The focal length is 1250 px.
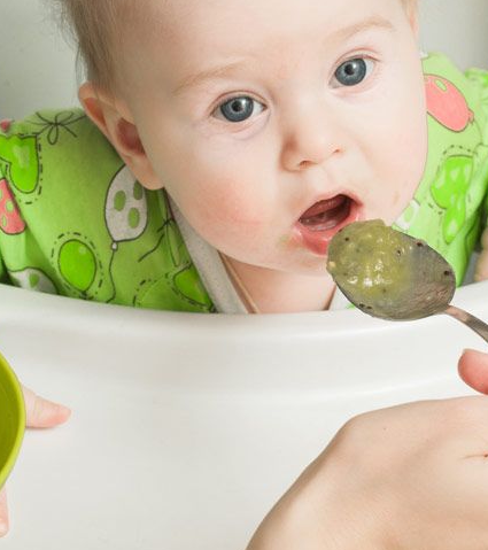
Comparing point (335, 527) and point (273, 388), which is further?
point (273, 388)

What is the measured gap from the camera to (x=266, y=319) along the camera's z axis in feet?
2.30

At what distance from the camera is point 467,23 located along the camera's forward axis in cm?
96

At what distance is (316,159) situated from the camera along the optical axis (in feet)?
2.11

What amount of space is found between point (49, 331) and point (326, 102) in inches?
8.1

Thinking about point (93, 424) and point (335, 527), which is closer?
point (335, 527)

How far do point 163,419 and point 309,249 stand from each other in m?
0.12

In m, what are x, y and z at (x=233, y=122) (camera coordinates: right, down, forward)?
(-0.01, -0.08, 0.66)

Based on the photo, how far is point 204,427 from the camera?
685mm

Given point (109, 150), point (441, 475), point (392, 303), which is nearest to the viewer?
point (441, 475)

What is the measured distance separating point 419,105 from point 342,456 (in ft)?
0.82

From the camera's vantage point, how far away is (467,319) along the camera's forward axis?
549 mm

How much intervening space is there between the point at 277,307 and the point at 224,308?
0.04 m

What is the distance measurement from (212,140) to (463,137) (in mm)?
245

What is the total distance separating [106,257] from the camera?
0.82 m

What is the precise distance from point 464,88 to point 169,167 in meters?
0.26

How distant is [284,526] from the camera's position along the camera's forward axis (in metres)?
0.51

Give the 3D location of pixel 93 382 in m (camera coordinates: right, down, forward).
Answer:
(-0.08, 0.06, 0.71)

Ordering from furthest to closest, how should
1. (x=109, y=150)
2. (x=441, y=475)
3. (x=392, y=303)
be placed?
(x=109, y=150)
(x=392, y=303)
(x=441, y=475)

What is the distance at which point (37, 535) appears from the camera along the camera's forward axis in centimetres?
64

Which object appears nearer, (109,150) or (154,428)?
(154,428)

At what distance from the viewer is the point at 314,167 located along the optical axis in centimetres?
65

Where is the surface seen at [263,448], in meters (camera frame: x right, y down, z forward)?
(0.01, 0.09, 0.67)
